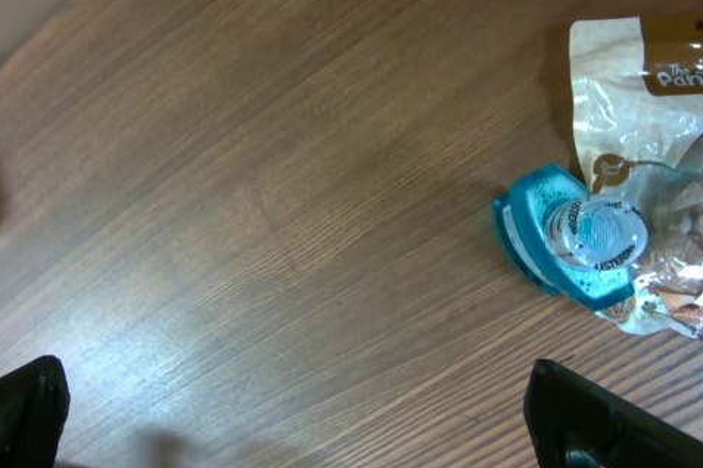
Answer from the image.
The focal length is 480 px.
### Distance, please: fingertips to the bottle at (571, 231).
Distance is 153 mm.

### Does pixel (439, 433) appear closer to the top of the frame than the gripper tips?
Nope.

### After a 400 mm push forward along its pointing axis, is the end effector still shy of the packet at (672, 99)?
nope

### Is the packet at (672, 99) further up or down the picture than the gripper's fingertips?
In the picture, the packet at (672, 99) appears further up.

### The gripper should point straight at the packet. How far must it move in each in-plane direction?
246 mm right and 6 mm up to line up with the packet.

